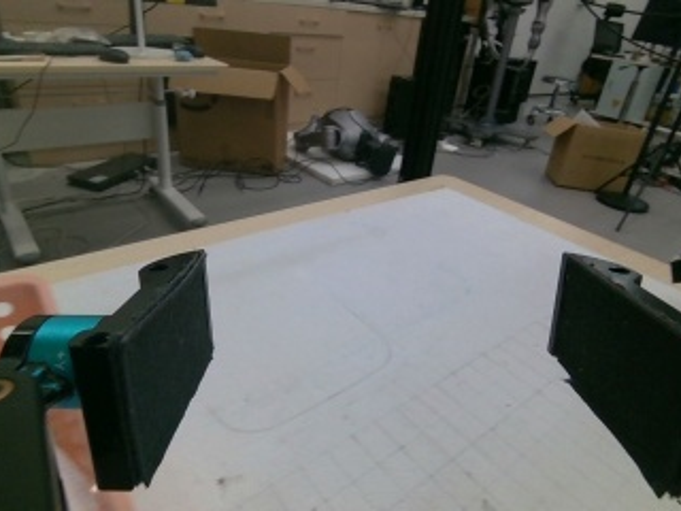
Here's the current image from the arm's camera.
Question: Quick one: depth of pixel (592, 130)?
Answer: 2.60 metres

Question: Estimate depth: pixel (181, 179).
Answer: 2.27 metres

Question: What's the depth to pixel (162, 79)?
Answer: 1.82 metres

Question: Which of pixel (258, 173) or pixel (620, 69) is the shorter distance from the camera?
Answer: Pixel (258, 173)

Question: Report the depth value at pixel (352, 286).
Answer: 0.43 metres

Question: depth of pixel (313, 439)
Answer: 0.28 metres

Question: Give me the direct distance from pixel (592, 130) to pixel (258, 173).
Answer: 1.88 metres

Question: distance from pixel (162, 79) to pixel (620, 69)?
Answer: 3.40 metres

